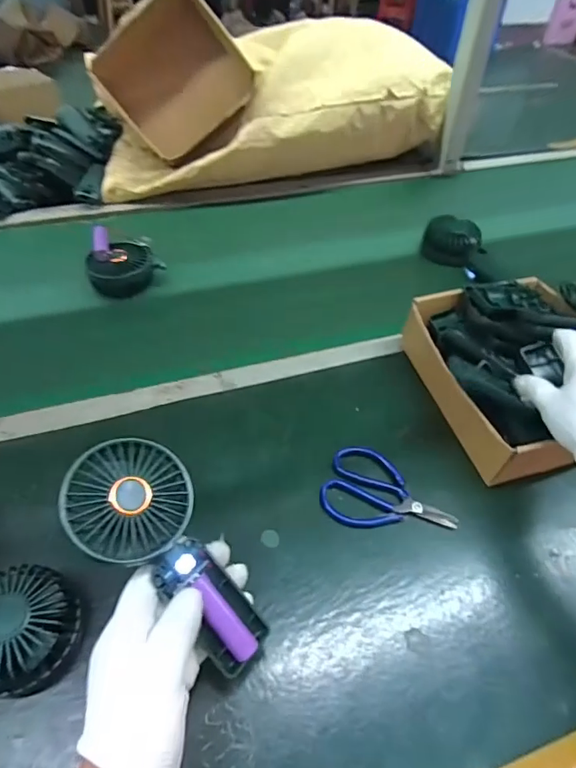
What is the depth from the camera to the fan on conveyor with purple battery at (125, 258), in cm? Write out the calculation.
Edges: (85, 266), (164, 266)
Real size parallel to the image plane ≈ 11.2 cm
Apparent size = 164 - 85 = 79 px
Focal length ≈ 480 px
Distance = focal length · real size / apparent size = 480 · 11.2 / 79 = 68.1 cm
